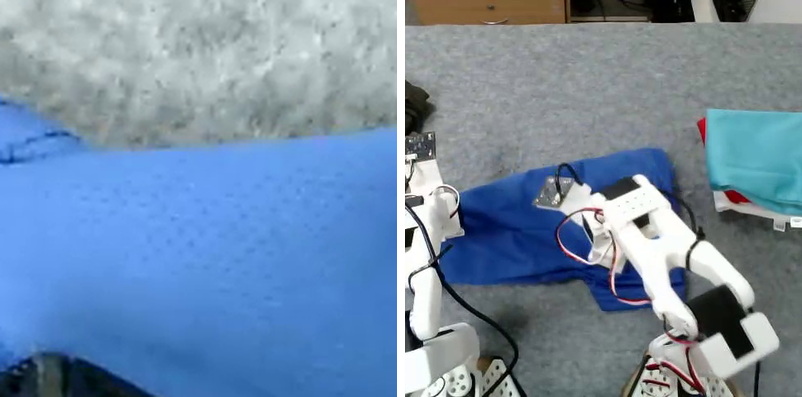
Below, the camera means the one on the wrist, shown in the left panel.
Prompt: the depth at the spot at (122,274) (millimetres)? Just the number.
Response: 123

Prompt: how far away is the blue shirt at (340,286) from the spot at (3,301)
Give it in millimetres. Just the number.
Response: 47

Prompt: Please report the distance between the lens and the blue shirt at (340,286). Give it in millimetres. Just the number.
Response: 126

Prompt: Could you estimate how far the spot at (160,346) is from the camera (millimetres)? Just the number.
Response: 126

Prompt: How long would a straight line from the spot at (160,346) to the spot at (203,331) be (millimetres)? Just the number.
Response: 7

